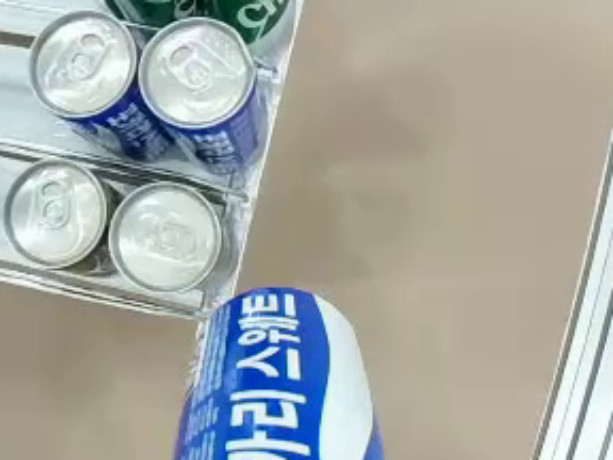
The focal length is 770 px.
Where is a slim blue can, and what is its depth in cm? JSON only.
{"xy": [199, 73], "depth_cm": 33.0}
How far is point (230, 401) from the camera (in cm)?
15.2
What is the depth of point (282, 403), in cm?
14.7
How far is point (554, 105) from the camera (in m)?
0.473
